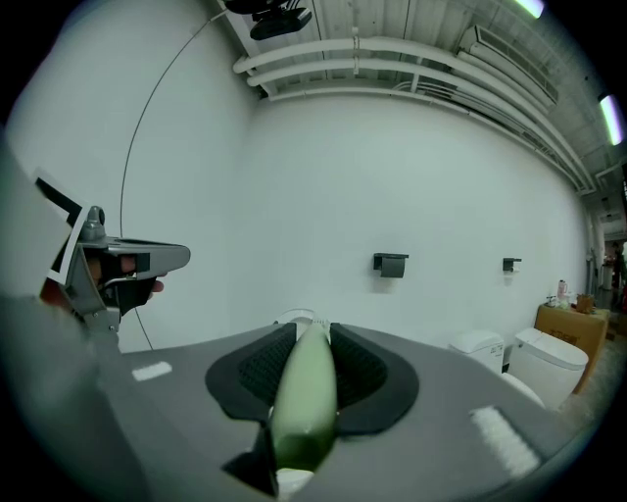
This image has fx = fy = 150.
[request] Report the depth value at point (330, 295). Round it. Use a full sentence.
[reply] From the look of it, point (330, 295) is 88 cm from the camera.
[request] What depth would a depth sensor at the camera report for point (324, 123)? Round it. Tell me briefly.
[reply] The range from the camera to point (324, 123) is 95 cm.
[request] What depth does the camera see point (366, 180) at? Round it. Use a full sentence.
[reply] From the look of it, point (366, 180) is 87 cm from the camera.
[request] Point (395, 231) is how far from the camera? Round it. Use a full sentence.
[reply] The estimated depth of point (395, 231) from the camera is 83 cm.
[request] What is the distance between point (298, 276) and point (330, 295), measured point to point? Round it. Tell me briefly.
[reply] Going straight from point (298, 276) to point (330, 295) covers 24 cm.
